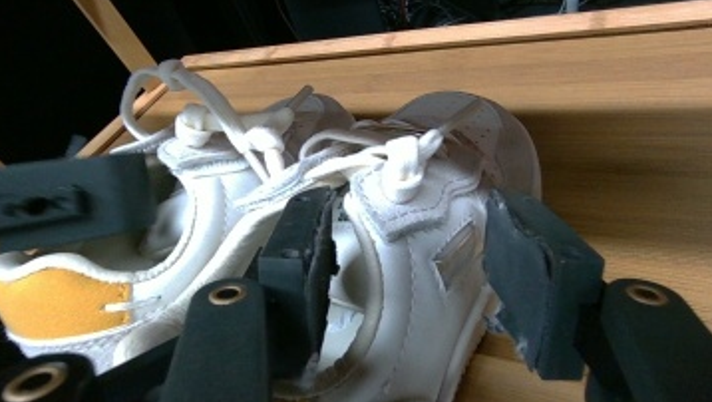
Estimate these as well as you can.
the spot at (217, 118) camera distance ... 125 mm
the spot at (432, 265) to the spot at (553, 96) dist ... 150 mm
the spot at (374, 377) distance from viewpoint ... 84 mm
